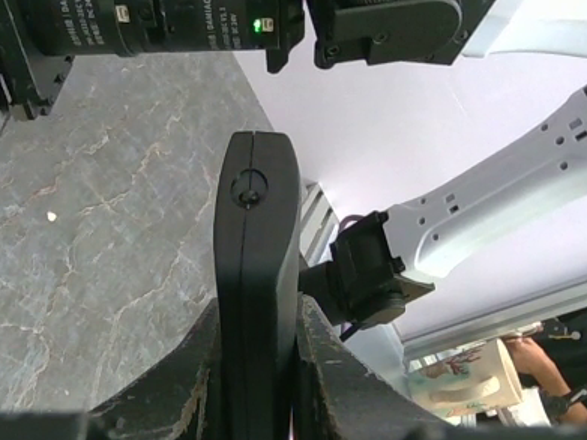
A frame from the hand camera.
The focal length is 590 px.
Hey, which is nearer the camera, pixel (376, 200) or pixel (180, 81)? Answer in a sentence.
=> Of pixel (376, 200) and pixel (180, 81), the lower depth value goes to pixel (180, 81).
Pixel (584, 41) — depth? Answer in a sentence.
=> The estimated depth of pixel (584, 41) from the camera is 11.6 inches.
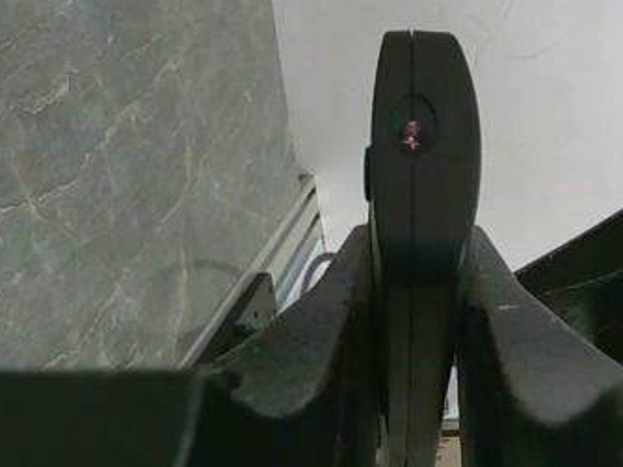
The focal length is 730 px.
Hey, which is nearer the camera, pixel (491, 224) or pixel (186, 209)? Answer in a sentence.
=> Of pixel (491, 224) and pixel (186, 209), the lower depth value goes to pixel (186, 209).
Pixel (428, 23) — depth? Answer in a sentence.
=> The estimated depth of pixel (428, 23) from the camera is 27.4 inches.
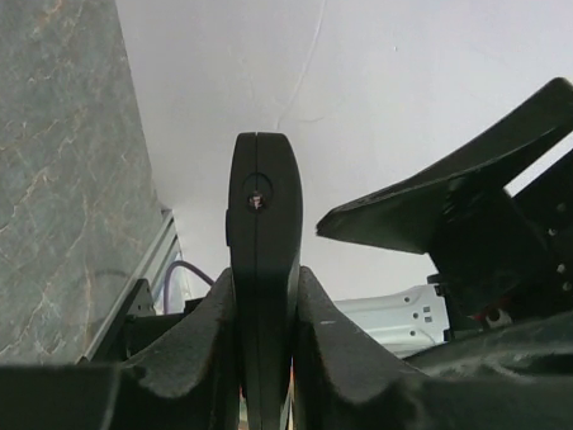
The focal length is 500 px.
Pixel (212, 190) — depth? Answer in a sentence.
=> The estimated depth of pixel (212, 190) from the camera is 30.0 inches.
